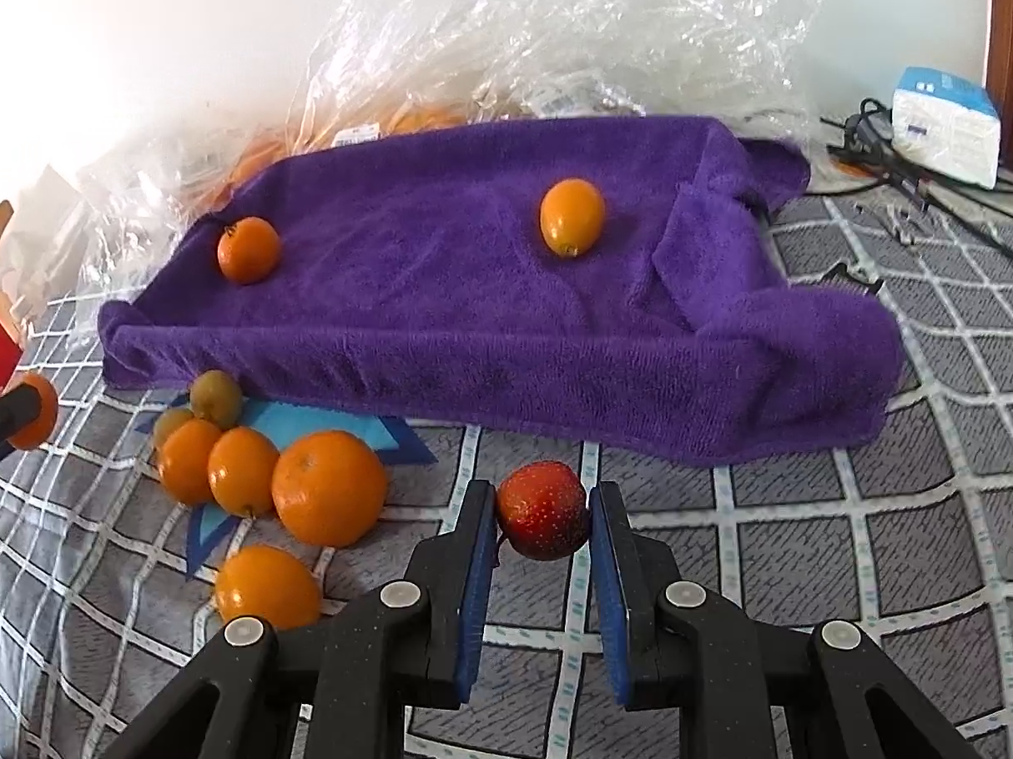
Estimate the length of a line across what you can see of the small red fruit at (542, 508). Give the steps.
Actual span ~ 2.2 cm
Edges: (535, 462), (550, 560)
Apparent span = sqrt((550 - 535)**2 + (560 - 462)**2) = 99 px
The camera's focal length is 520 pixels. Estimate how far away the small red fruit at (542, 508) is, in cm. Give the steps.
Depth = focal length * actual span / apparent span = 520 * 2.2 / 99 = 11.6 cm
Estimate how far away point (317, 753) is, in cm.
4.2
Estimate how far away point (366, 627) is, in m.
0.067
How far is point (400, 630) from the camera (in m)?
0.069
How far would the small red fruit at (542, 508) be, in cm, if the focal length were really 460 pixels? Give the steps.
Depth = focal length * actual span / apparent span = 460 * 2.2 / 99 = 10.2 cm
